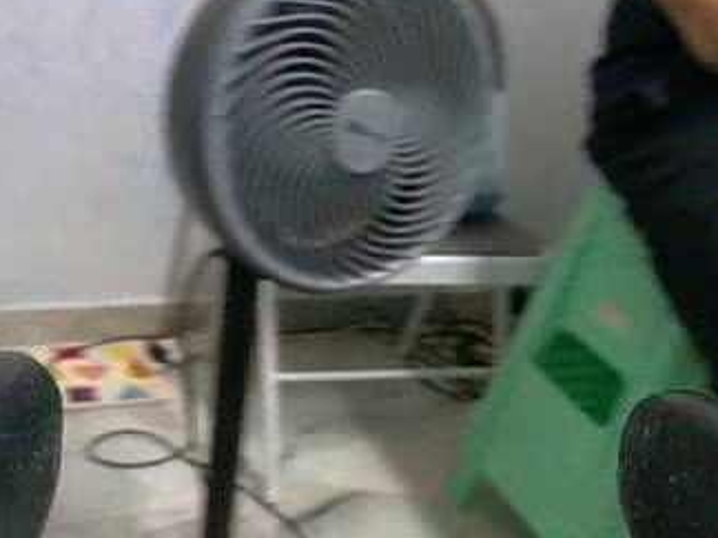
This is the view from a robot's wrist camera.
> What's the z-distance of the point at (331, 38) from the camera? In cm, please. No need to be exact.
Depth: 65 cm.
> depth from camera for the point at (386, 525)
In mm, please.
About 1254 mm.
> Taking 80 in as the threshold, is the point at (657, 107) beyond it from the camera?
no
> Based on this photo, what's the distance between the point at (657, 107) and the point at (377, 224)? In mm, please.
It's about 422 mm.
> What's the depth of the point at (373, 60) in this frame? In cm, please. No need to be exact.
Estimated at 67 cm.
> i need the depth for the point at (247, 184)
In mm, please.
Close to 645 mm.
